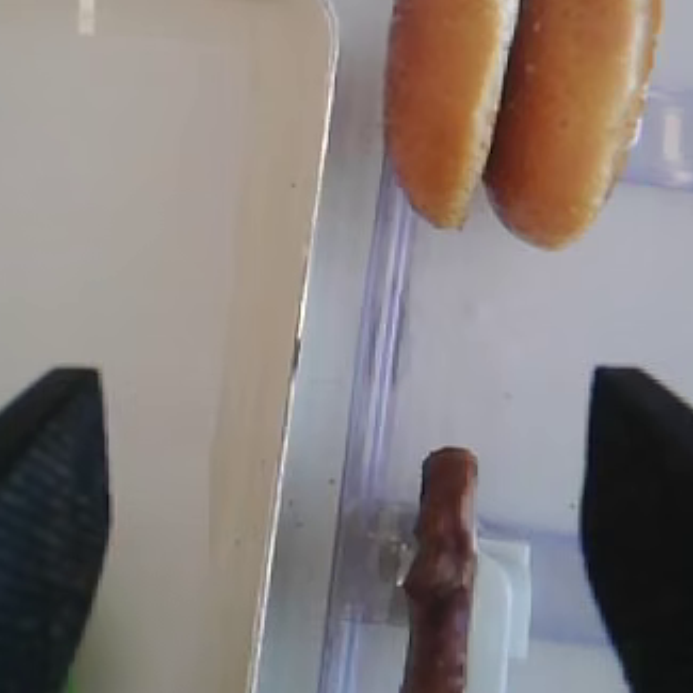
Input: I need to center on the racked patty. Shift left or right? Reply in plain English.
Output: I'd say right.
Input: Is it an upward or downward move in the gripper's image to point at the racked patty? Reply in plain English.
Output: Go down.
Input: By how much should the gripper move forward to bring its tips level with the racked patty? Round it. Reply in plain English.
Output: About 4 in along the axis.
